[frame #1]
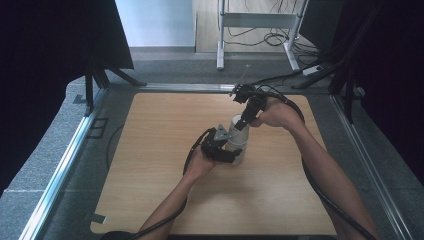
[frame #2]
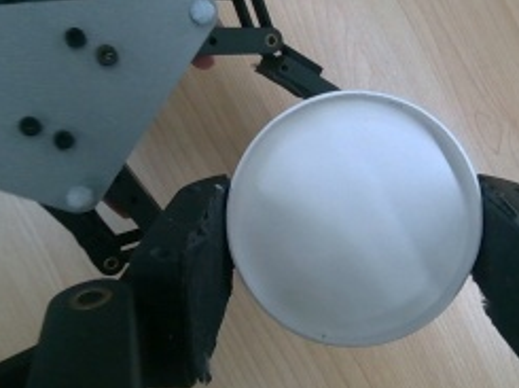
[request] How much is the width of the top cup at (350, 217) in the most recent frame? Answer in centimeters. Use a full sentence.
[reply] A grasp on the top cup at (350, 217) in the most recent frame requires a jaw opening of about 5 centimeters.
